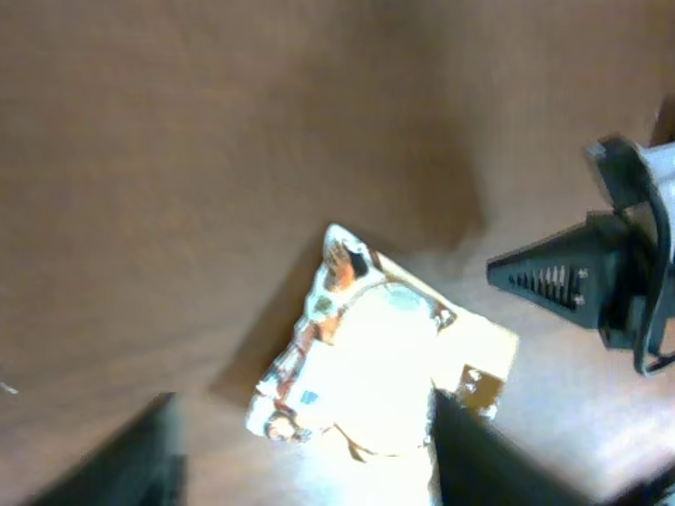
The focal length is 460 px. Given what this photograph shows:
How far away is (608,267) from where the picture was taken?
1.032 ft

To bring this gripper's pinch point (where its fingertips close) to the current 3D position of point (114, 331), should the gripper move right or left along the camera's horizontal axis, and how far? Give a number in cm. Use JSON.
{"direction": "left", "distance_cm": 13.1}

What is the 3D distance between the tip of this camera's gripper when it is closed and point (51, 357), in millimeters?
230

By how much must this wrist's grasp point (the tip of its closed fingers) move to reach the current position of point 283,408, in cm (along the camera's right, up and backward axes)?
(-3.1, -7.4, -22.0)

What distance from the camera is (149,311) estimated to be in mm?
282

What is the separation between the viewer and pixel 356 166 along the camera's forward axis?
34.8cm

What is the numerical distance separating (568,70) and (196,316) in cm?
42.0

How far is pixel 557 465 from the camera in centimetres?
51.0

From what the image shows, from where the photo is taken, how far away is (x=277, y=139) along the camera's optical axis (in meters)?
0.315

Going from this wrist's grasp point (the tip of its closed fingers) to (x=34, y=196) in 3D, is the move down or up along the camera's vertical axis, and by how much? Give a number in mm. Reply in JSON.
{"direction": "up", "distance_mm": 66}

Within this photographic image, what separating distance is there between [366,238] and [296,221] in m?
0.062

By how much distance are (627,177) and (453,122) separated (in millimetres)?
141

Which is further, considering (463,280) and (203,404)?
(463,280)

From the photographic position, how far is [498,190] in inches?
16.76

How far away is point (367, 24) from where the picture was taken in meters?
0.343

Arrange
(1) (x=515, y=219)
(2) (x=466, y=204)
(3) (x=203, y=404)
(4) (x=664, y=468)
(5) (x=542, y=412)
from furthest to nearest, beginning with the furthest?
(4) (x=664, y=468) → (5) (x=542, y=412) → (1) (x=515, y=219) → (2) (x=466, y=204) → (3) (x=203, y=404)

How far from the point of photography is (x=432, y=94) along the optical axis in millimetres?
378

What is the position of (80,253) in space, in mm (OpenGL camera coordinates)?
(-152, 0, -260)

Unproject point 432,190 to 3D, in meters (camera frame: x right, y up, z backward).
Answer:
(0.079, 0.052, -0.387)

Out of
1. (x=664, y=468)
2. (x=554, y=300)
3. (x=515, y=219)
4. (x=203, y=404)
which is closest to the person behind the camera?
(x=203, y=404)

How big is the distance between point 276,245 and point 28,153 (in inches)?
6.27

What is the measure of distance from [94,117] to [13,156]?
49 millimetres

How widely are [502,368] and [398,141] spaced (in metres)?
0.236

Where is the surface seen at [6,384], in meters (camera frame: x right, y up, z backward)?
(-0.189, -0.075, -0.246)

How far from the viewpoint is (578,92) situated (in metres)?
0.468

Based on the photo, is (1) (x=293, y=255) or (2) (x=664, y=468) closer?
(1) (x=293, y=255)

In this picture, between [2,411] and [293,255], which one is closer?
[2,411]
